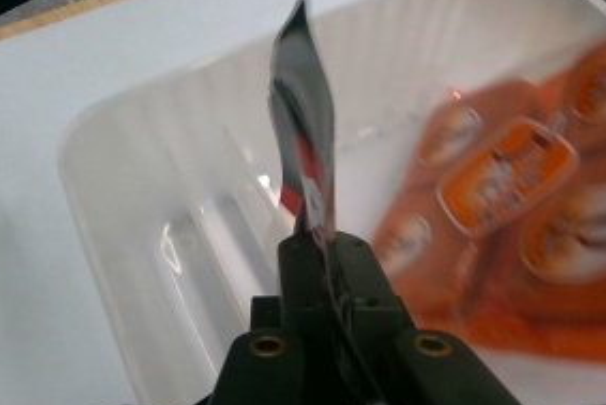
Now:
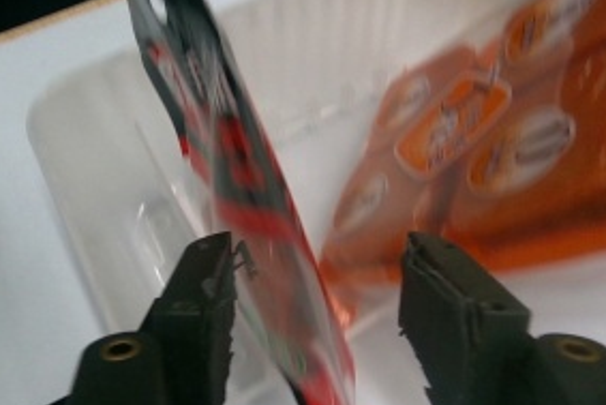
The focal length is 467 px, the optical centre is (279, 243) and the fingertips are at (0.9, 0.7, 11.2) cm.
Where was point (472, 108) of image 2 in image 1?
[529, 163]
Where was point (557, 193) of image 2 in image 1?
out of view
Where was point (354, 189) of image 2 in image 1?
[390, 228]
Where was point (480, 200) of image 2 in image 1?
[536, 278]
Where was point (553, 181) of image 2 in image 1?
out of view
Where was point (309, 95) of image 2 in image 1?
[348, 115]
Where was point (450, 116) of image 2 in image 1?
[503, 167]
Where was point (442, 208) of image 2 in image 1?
[490, 276]
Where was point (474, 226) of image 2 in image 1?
[529, 307]
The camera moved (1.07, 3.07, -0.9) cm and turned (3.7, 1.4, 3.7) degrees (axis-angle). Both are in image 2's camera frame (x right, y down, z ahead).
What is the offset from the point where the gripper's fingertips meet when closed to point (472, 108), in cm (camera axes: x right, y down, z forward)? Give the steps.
Same point in image 1: (529, 163)
Lens distortion: small
With the camera's turn undone = (529, 163) rotated by (-3.7, -1.4, -3.7) degrees = (508, 179)
Disparity in y = 179 - 108 = 71 px
Pixels from centre = 179 - 243 = -64 px
Depth = (focal length * move down - pixels from centre * move ahead) / disparity = (467 * 3.07 - (-64) * (-0.9)) / 71 = (1433.69 - 57.6) / 71 = 1376.09 / 71 = 19.4 cm
Right of the camera = (x - centre x) * depth / focal length = (472 - 279) * 19.4 / 467 = 8.0 cm
Down from the camera = (y - centre y) * depth / focal length = (108 - 243) * 19.4 / 467 = -5.6 cm
Offset = (right, down, depth) - fingertips = (8.0, -5.6, 19.4) - (0.9, 0.7, 11.2) = (7.1, -6.3, 8.2) cm
Between the fingers? no
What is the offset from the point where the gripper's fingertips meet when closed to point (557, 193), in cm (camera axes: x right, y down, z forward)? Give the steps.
Same point in image 1: out of view, so can't triangulate
Depth ~ 13.4 cm
Right of the camera = (x - centre x) * depth / focal length = (557 - 279) * 13.4 / 467 = 8.0 cm
Down from the camera = (y - centre y) * depth / focal length = (193 - 243) * 13.4 / 467 = -1.4 cm
Offset = (right, down, depth) - fingertips = (8.0, -1.4, 13.4) - (0.9, 0.7, 11.2) = (7.1, -2.1, 2.2) cm
Between the fingers? no
